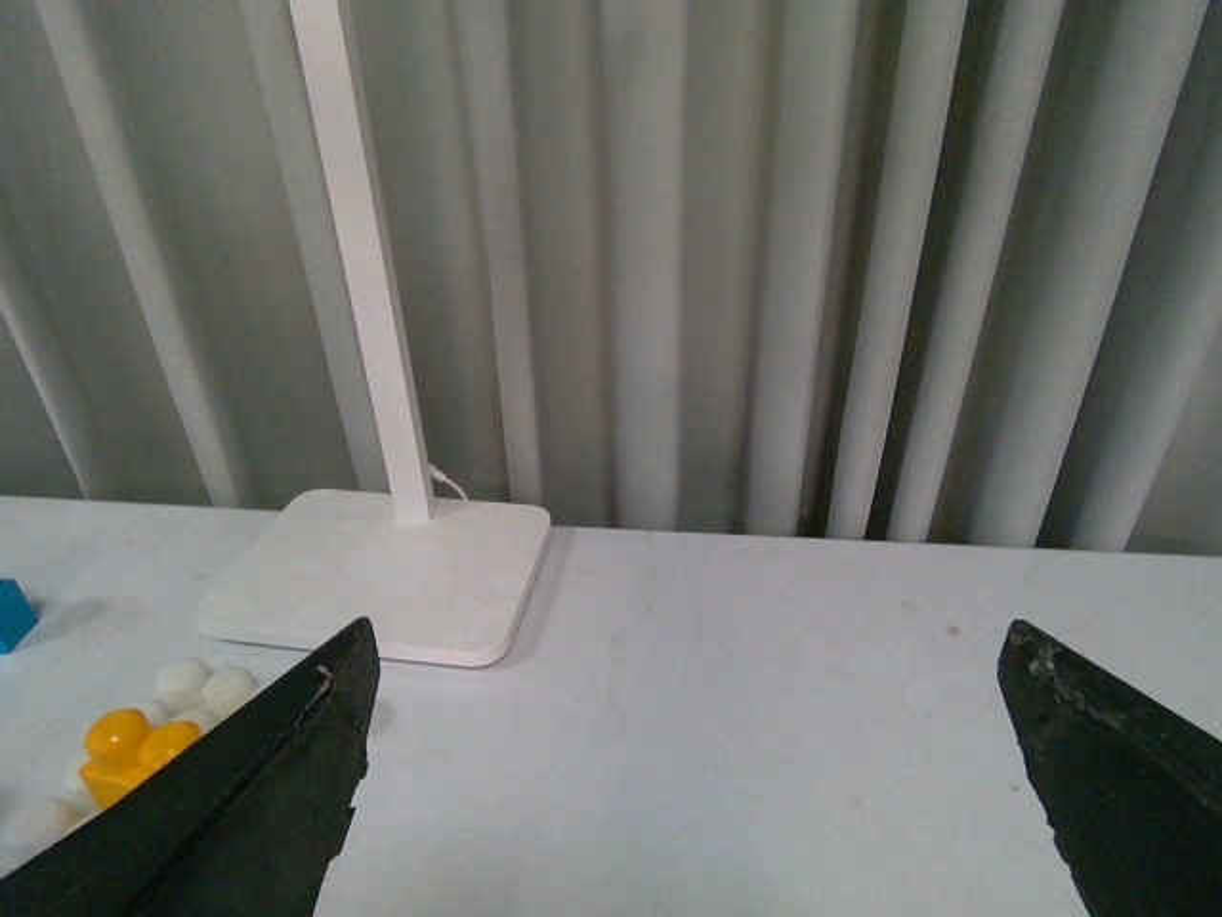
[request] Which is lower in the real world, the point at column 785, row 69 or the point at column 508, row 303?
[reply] the point at column 508, row 303
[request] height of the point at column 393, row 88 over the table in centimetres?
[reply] 32.6 cm
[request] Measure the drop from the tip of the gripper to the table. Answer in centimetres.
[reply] 28.0 cm
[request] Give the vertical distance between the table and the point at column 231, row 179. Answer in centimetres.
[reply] 26.6 cm
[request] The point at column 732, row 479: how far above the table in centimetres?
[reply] 1.9 cm
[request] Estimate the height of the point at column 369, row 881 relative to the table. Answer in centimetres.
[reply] 0.0 cm
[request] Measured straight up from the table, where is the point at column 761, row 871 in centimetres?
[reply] 0.0 cm
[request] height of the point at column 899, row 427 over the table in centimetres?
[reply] 8.6 cm
